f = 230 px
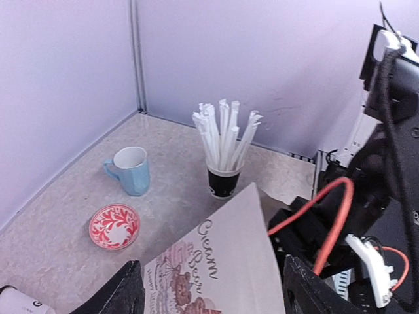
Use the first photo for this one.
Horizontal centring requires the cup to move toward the right.
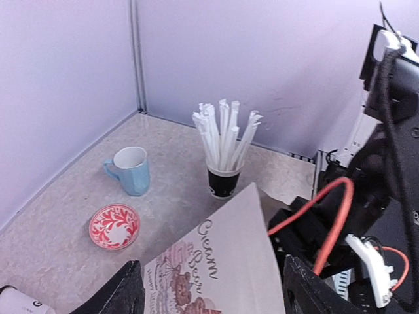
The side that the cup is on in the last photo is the left.
